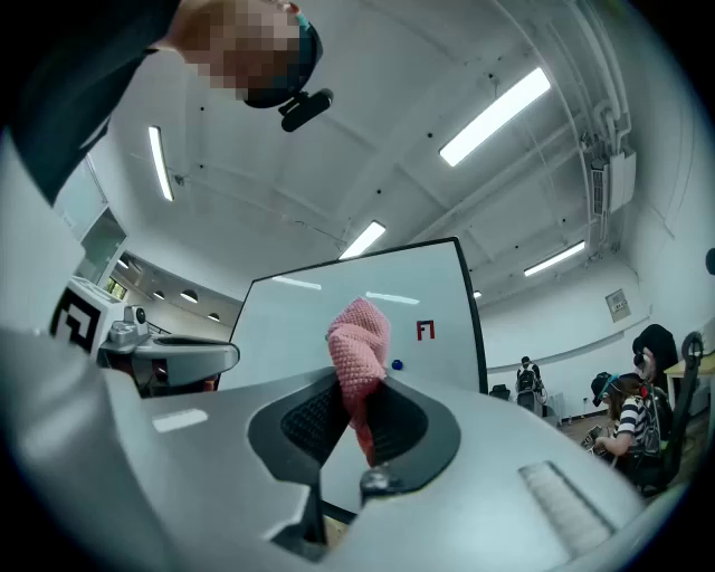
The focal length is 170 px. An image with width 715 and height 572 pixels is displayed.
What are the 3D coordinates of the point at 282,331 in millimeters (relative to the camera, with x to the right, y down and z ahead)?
(-331, 210, 682)

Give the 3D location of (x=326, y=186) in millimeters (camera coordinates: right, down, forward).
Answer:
(-505, -1537, 2452)

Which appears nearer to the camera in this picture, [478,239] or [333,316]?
[333,316]

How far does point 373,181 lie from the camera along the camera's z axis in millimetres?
2266

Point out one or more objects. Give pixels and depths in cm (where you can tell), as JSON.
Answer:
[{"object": "cloth", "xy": [361, 342]}, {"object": "whiteboard", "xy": [412, 296], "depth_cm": 51.3}]

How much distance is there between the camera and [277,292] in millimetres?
847

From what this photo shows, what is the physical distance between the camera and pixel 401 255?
614 mm

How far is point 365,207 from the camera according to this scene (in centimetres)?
267.3

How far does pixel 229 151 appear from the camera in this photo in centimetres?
191.8

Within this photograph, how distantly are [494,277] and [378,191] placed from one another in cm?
295.3

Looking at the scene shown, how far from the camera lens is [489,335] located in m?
3.517

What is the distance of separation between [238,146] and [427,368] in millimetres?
3446

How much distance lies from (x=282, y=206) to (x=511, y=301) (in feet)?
17.941

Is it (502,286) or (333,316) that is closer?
(333,316)

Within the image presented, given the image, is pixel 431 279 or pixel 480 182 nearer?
pixel 431 279

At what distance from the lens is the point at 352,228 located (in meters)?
3.099

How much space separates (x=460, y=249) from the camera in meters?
0.516

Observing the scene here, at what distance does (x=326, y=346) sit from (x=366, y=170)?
7.919 ft
